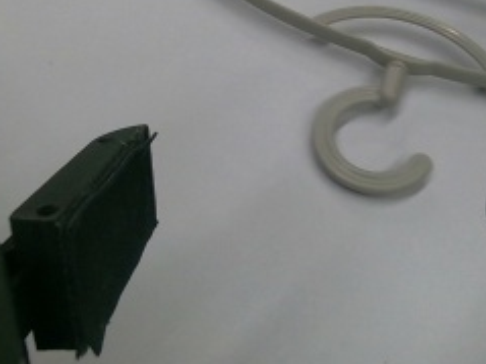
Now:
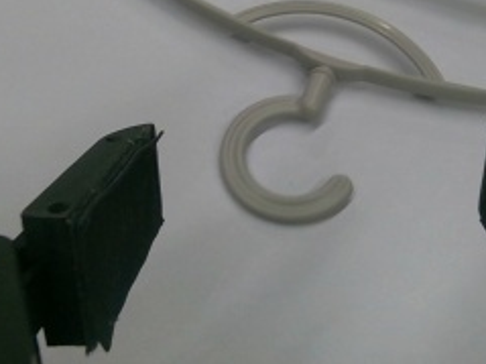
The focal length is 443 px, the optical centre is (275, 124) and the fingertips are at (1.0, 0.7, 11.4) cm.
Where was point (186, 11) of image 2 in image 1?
[265, 18]
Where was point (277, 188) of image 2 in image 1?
[366, 165]
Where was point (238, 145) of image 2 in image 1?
[327, 129]
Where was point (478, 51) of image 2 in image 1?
out of view
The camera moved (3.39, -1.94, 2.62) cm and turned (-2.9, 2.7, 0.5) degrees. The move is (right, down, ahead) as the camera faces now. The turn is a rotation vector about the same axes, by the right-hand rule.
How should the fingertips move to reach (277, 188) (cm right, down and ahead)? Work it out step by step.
Match in image 1: (366, 165)
Lens distortion: small
With the camera's turn undone = (366, 165) rotated by (2.9, -2.7, -0.5) degrees = (344, 142)
Shift in x = 344 - 277 = 67 px
Pixels from centre = 344 - 275 = 69 px
Depth = (focal length * move right - pixels from centre * move ahead) / shift = (443 * 3.39 - 69 * 2.62) / 67 = (1501.77 - 180.78) / 67 = 1320.99 / 67 = 19.7 cm
Right of the camera = (x - centre x) * depth / focal length = (277 - 275) * 19.7 / 443 = 0.1 cm
Down from the camera = (y - centre y) * depth / focal length = (188 - 124) * 19.7 / 443 = 2.8 cm
Offset = (right, down, depth) - fingertips = (0.1, 2.8, 19.7) - (1.0, 0.7, 11.4) = (-0.9, 2.1, 8.3) cm
Between the fingers? no
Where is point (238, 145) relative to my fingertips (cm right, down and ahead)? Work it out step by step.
Match in image 1: (327, 129)
Lens distortion: small
With the camera's turn undone = (327, 129) rotated by (2.9, -2.7, -0.5) degrees = (306, 106)
Shift in x = 306 - 238 = 68 px
Pixels from centre = 306 - 275 = 31 px
Depth = (focal length * move right - pixels from centre * move ahead) / shift = (443 * 3.39 - 31 * 2.62) / 68 = (1501.77 - 81.22) / 68 = 1420.55 / 68 = 20.9 cm
Right of the camera = (x - centre x) * depth / focal length = (238 - 275) * 20.9 / 443 = -1.7 cm
Down from the camera = (y - centre y) * depth / focal length = (145 - 124) * 20.9 / 443 = 1.0 cm
Offset = (right, down, depth) - fingertips = (-1.7, 1.0, 20.9) - (1.0, 0.7, 11.4) = (-2.7, 0.3, 9.5) cm
Between the fingers? no
